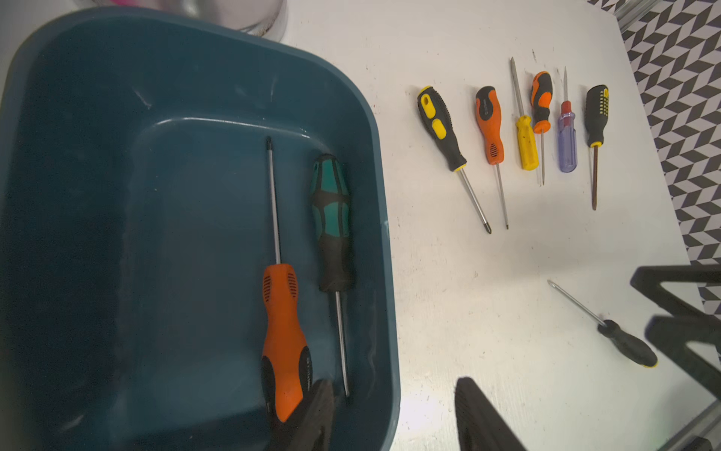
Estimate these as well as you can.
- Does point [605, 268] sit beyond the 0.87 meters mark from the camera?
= No
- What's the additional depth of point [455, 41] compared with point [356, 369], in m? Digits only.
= 0.143
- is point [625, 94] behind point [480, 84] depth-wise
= Yes
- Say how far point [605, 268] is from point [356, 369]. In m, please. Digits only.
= 0.379
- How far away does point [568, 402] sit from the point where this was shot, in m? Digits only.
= 0.284
